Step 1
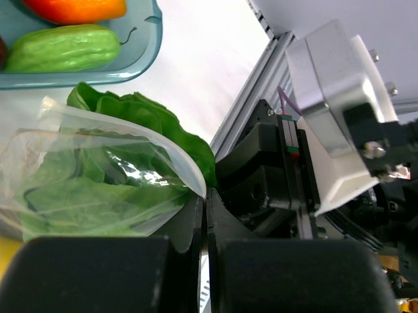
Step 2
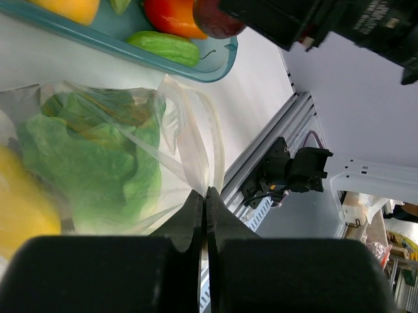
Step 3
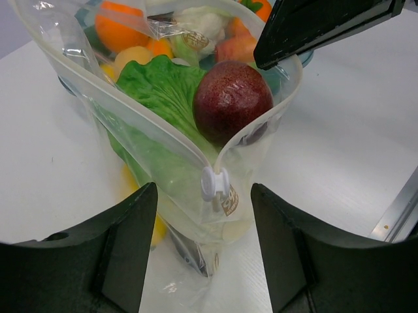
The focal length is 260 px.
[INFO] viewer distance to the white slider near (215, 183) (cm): 11.8
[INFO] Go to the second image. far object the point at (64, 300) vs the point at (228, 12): point at (228, 12)
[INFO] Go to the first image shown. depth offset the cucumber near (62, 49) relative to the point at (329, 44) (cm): 18.3
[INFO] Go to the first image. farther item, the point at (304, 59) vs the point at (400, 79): point at (400, 79)
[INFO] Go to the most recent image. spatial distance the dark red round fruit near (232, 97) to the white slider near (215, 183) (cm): 7.6
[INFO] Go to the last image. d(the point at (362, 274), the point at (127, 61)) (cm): 34.3
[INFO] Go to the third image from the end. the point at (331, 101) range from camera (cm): 8.3
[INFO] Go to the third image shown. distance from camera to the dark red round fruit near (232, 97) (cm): 17.1
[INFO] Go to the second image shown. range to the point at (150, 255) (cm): 3.3
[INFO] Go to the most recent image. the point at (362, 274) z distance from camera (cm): 5.0
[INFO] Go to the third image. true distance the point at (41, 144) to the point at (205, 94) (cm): 35.1
